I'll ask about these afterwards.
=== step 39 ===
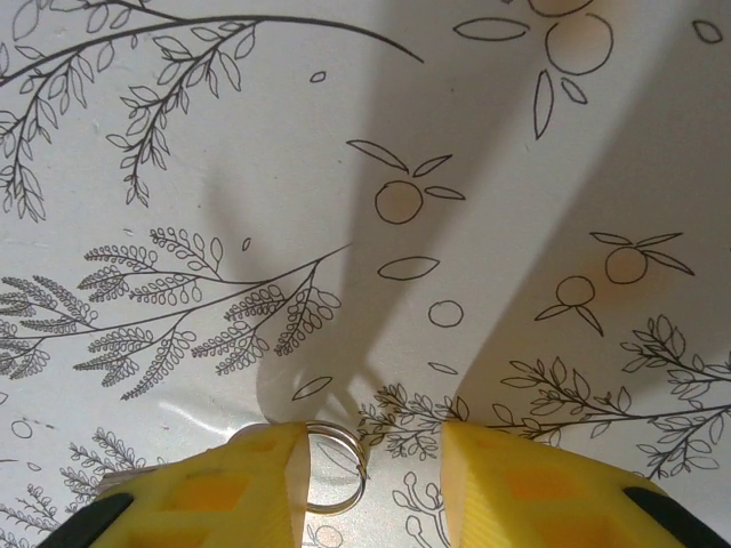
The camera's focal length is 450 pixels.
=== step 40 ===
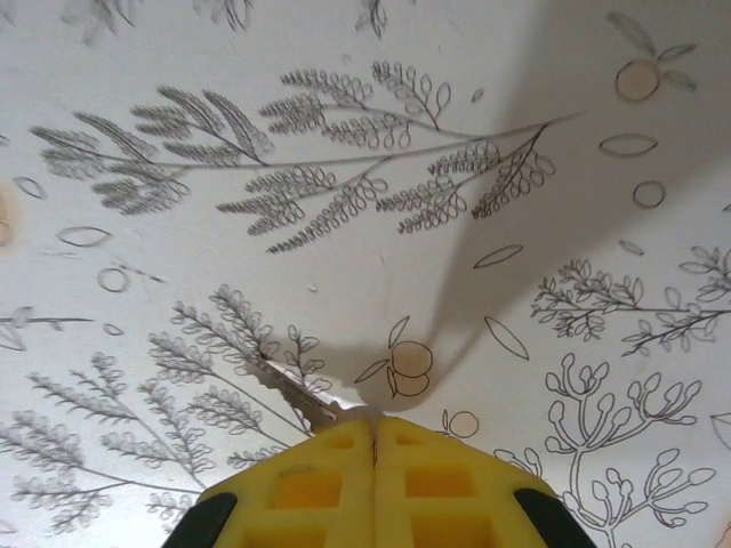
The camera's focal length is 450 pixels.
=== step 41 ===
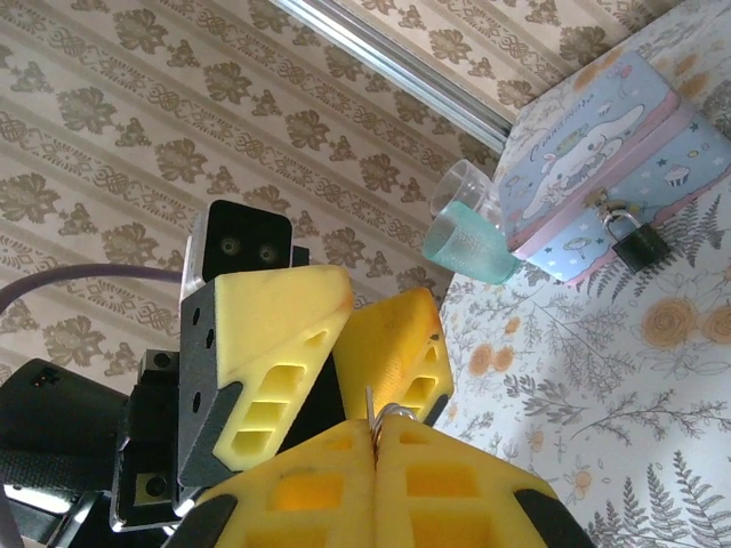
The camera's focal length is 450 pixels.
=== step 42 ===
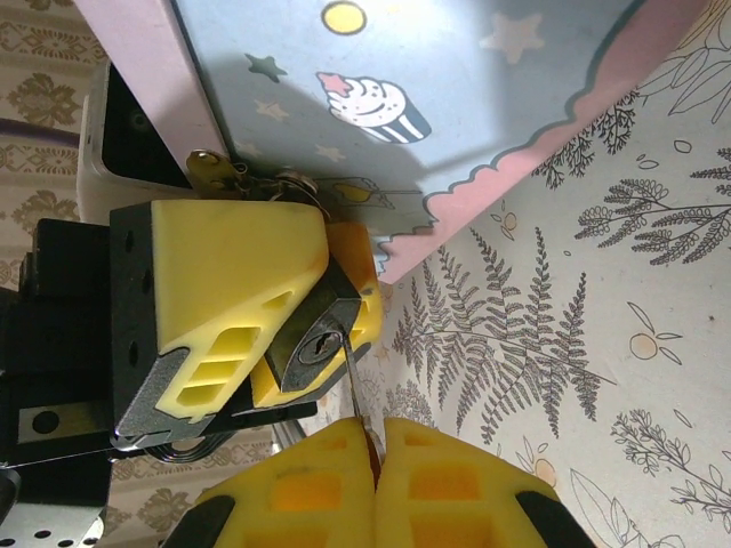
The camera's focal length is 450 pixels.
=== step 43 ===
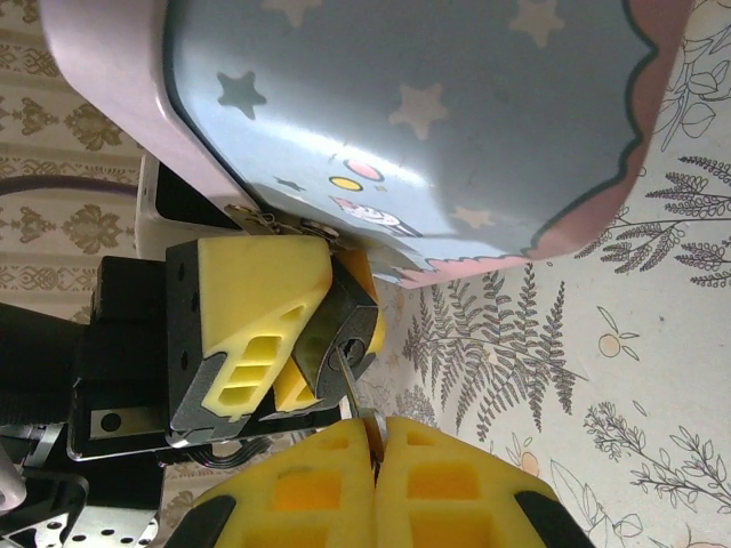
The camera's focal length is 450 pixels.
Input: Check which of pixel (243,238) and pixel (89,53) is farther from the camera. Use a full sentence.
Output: Between pixel (243,238) and pixel (89,53), the more distant from the lens is pixel (243,238).
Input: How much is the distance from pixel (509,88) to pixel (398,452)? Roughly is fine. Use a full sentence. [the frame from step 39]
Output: distance from pixel (509,88) to pixel (398,452) is roughly 74 mm
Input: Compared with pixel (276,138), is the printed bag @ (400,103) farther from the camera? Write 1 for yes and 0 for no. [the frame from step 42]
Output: 0
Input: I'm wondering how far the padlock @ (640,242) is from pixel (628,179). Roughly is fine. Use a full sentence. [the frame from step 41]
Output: Going straight from pixel (628,179) to the padlock @ (640,242) covers 50 mm.
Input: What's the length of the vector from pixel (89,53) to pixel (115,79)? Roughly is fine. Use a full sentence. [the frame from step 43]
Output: The vector from pixel (89,53) to pixel (115,79) has a length of 5 mm.
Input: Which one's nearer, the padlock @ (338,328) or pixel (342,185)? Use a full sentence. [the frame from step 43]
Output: Out of the padlock @ (338,328) and pixel (342,185), closest to the camera is pixel (342,185).
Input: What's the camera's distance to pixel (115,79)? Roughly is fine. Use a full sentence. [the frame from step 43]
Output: Relative to the camera, pixel (115,79) sits at a depth of 63 mm.
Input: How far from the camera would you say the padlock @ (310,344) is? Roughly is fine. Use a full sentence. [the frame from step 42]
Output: The padlock @ (310,344) lies at roughly 103 mm from the camera.
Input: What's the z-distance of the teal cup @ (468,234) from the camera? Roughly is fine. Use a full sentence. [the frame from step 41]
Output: The estimated depth of the teal cup @ (468,234) from the camera is 497 mm.
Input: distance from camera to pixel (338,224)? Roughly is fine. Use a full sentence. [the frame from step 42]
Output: Pixel (338,224) lies at roughly 105 mm from the camera.
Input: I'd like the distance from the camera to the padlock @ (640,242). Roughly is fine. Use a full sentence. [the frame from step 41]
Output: Measured from the camera, the padlock @ (640,242) is 350 mm away.
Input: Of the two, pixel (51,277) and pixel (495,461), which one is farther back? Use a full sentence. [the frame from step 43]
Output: In terms of distance to the camera, between pixel (51,277) and pixel (495,461) the larger belongs to pixel (51,277).
